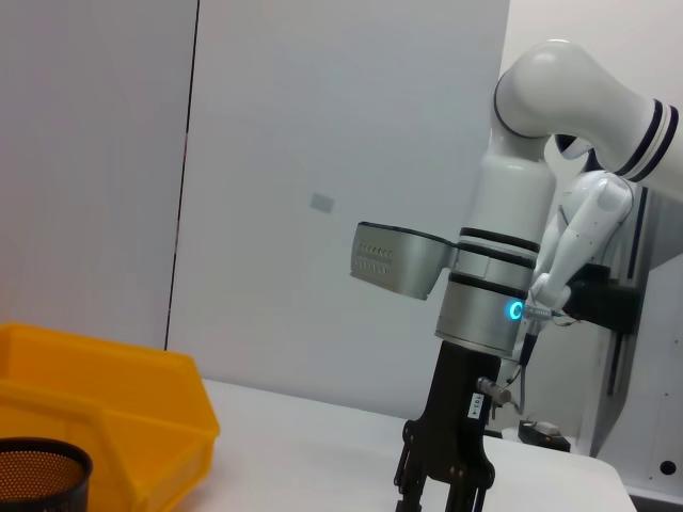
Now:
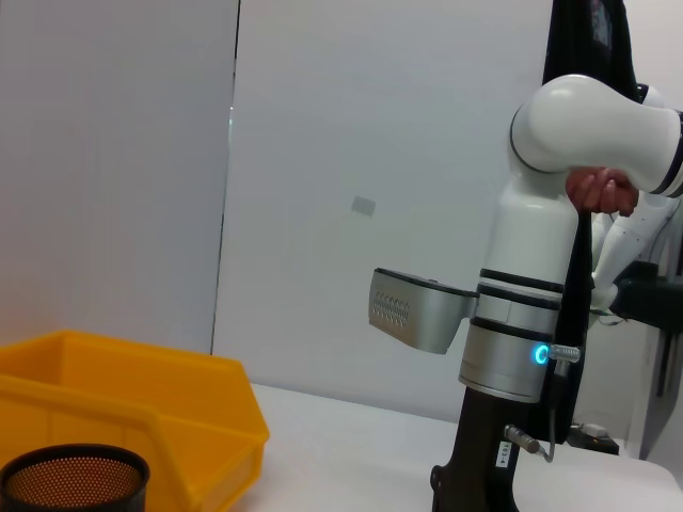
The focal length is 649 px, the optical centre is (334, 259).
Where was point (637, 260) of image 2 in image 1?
[590, 263]
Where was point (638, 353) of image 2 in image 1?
[590, 354]
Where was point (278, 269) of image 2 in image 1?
[235, 265]
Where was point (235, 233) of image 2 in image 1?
[192, 227]
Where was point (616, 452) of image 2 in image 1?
[567, 450]
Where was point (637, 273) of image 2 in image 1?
[590, 275]
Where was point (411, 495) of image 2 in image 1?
[362, 490]
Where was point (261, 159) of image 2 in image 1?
[220, 154]
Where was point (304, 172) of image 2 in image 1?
[263, 168]
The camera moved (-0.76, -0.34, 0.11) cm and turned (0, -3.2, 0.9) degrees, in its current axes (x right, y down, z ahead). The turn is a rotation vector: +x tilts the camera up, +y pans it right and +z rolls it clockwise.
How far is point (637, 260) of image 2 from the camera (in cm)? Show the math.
Same point in image 1: (590, 263)
Lens distortion: small
Without the rotation = (590, 263) rotated by (0, 3.2, -0.9) degrees = (633, 259)
Disparity in x = 633 - 637 = -4 px, too small to triangulate
Depth by eye ~ 193.8 cm
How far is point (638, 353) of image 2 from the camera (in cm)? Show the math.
Same point in image 1: (590, 354)
Lens distortion: small
Without the rotation = (590, 354) rotated by (0, 3.2, -0.9) degrees = (634, 352)
Disparity in x = 634 - 638 = -4 px, too small to triangulate
Depth by eye ~ 244.9 cm
